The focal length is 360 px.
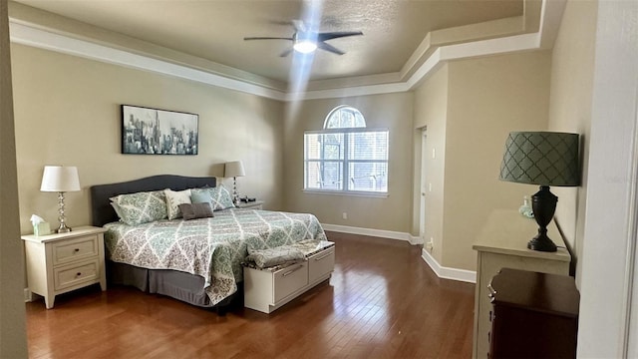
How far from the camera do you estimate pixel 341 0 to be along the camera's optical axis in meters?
3.30

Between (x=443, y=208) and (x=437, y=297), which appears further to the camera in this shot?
(x=443, y=208)

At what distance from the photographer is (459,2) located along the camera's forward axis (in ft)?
11.1

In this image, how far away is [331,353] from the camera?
8.87 ft

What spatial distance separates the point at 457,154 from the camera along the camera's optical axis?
432 centimetres

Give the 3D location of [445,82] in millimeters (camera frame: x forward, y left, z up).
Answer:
(4402, -1561, 1203)

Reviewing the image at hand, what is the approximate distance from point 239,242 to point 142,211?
59.4 inches

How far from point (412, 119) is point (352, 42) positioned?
7.01 ft

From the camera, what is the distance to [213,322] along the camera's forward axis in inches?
125

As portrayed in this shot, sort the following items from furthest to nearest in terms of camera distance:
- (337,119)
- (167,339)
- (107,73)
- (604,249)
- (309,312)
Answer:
(337,119) > (107,73) > (309,312) > (167,339) > (604,249)

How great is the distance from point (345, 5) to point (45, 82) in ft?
10.5

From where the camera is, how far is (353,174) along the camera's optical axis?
6.95 metres

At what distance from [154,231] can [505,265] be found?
3320 mm

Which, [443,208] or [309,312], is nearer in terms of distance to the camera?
[309,312]

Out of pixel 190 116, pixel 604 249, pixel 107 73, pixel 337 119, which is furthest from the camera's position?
pixel 337 119

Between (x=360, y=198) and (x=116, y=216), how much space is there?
4.10 metres

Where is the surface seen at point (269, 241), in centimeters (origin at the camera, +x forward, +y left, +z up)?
(387, 54, -68)

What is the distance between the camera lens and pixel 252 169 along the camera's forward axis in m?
6.70

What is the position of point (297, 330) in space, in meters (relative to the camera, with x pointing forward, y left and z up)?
(3.05, 0.18, -1.30)

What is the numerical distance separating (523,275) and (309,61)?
461 cm

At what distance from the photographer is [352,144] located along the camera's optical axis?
6895 mm

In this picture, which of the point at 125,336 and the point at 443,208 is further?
the point at 443,208

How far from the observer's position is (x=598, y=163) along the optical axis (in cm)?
72
